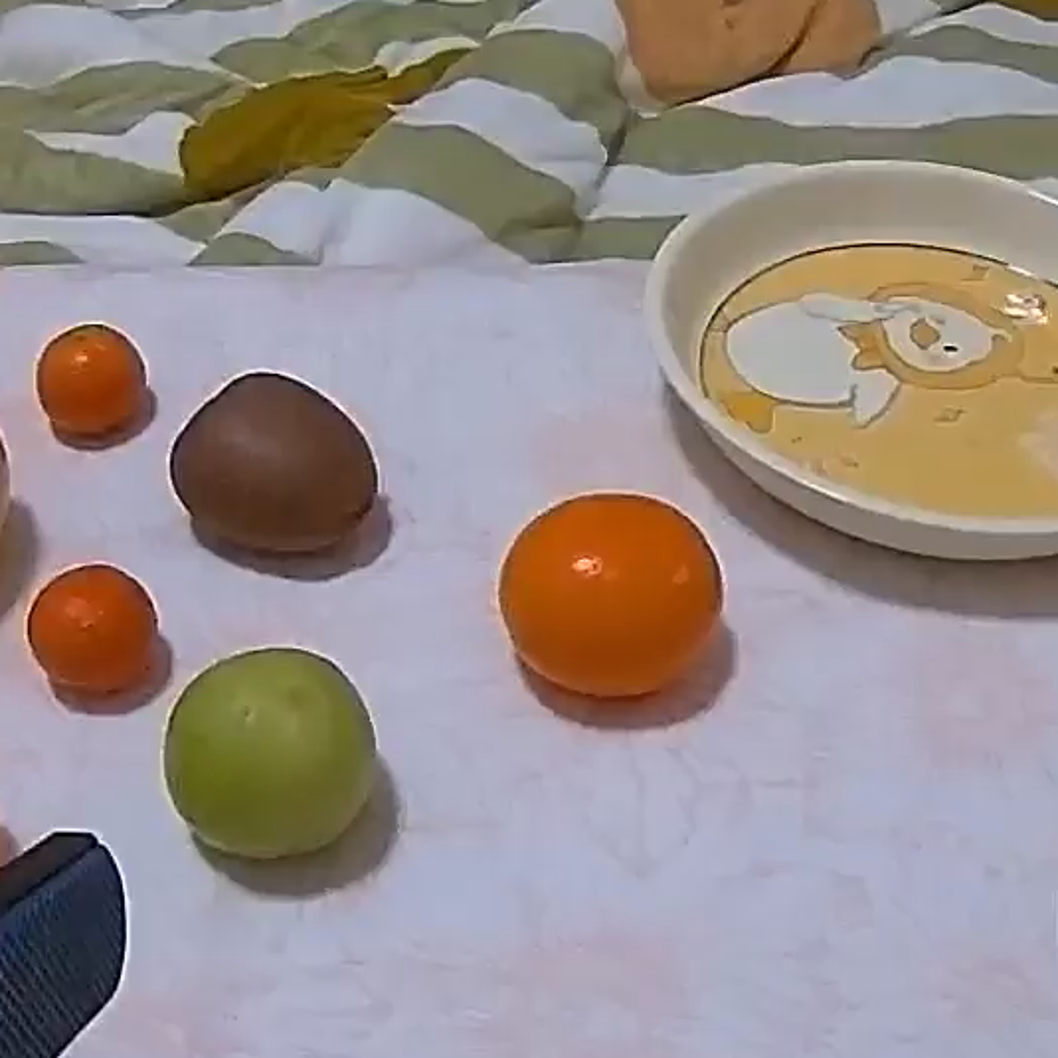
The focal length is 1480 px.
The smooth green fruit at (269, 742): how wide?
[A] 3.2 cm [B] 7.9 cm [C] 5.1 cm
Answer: C
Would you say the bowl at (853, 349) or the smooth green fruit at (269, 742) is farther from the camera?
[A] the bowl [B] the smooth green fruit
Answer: A
